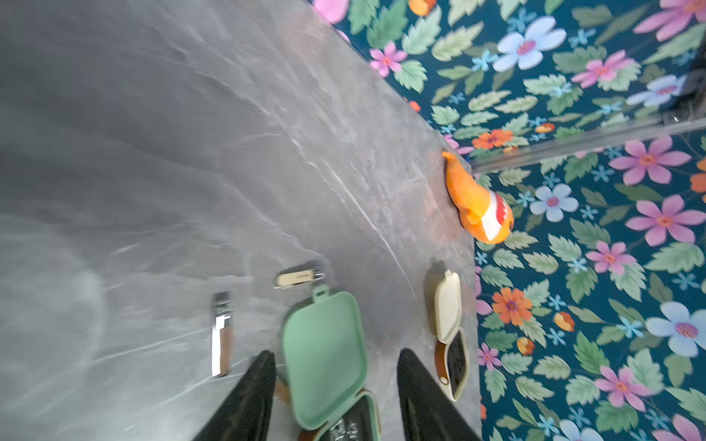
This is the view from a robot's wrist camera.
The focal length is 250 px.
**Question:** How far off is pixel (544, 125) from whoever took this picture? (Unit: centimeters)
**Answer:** The camera is 54.9 cm from pixel (544, 125).

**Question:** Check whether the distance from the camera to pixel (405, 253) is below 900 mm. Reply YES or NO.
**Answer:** YES

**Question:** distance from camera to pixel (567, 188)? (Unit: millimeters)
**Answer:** Approximately 613 mm.

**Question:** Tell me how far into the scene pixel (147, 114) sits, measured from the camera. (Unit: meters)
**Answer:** Around 0.178 m.

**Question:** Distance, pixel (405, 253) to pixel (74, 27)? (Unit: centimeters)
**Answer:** They're about 41.3 cm apart.

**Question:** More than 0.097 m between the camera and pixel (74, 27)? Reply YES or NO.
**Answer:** YES

